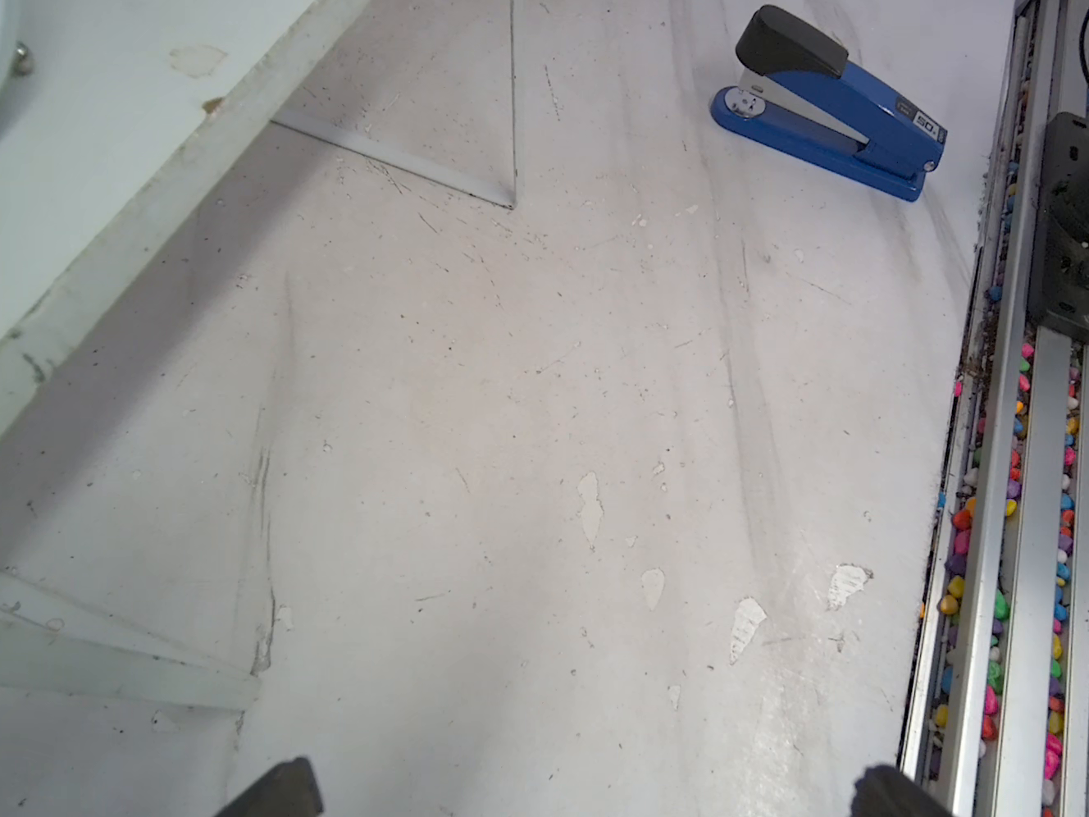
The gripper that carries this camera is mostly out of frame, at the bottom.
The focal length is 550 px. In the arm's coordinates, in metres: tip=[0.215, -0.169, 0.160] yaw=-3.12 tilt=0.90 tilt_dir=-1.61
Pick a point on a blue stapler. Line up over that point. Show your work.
Blue stapler: pixel (810, 106)
Going straight down, the gripper lands at: (567, 772)
Error right in the image ≈ 0.155 m
Error up in the image ≈ 0.374 m
Image right, in the arm's axes = (cos(yaw), sin(yaw)) = (cos(-3.12), sin(-3.12)) = (-1.000, -0.022)
Image up, in the arm's axes = (-sin(yaw), cos(yaw)) = (0.022, -1.000)
Move = error right × image right + error up × image up = 0.155 × (-1.000, -0.022) + 0.374 × (0.022, -1.000) = (-0.147, -0.377) m
Goal = tip + move = (0.215, -0.169) + (-0.147, -0.377) = (0.068, -0.546) m
Distance to move = √((-0.147)² + (-0.377)²) = 0.405 m
Lined up before the move (within 0.02 m)? 0.405 ≥ 0.02, so no
